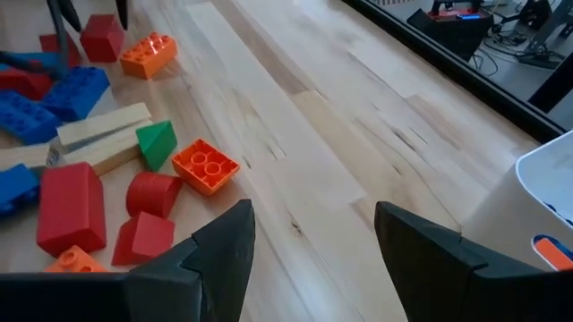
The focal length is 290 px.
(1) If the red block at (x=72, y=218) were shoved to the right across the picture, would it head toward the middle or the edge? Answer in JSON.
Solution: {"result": "the middle"}
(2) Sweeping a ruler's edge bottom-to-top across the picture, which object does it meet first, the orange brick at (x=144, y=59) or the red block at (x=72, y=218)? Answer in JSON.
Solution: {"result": "the red block"}
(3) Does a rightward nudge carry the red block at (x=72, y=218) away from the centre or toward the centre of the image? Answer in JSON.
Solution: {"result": "toward the centre"}
